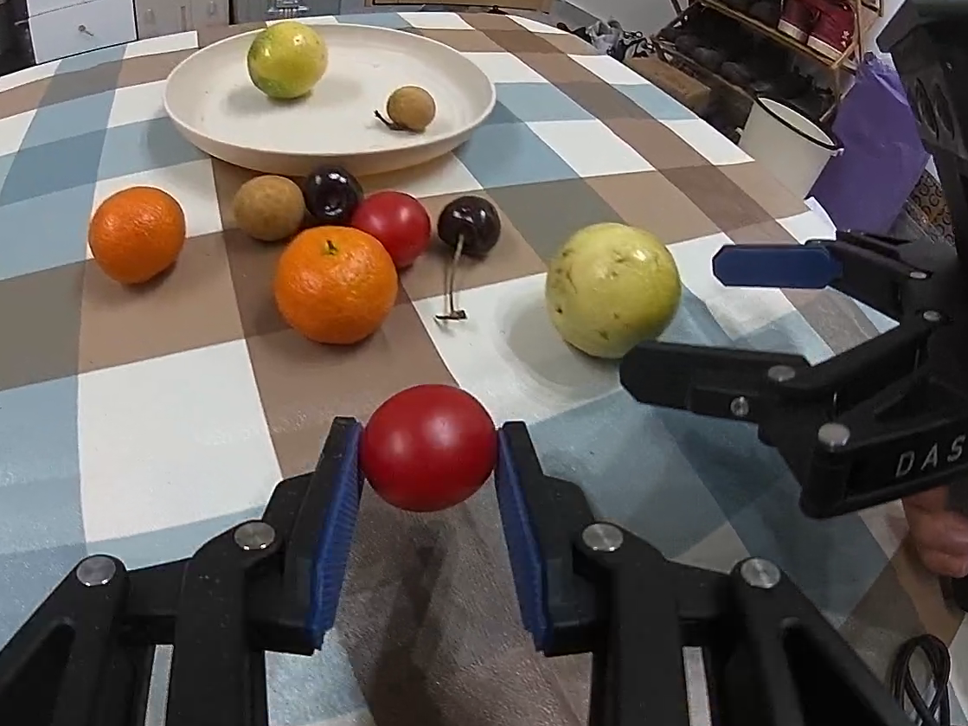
Q1. I'd like to know the width of the red tomato located at column 431, row 440.
A1. 3.1cm

Q2. For the log: distance between the red tomato located at column 431, row 440 and the cream plate located at column 214, row 103?
A2. 32.6cm

Q3. What's nearer the camera in this picture, the small brown longan located at column 267, row 208 or the red tomato located at column 431, row 440?
A3. the red tomato

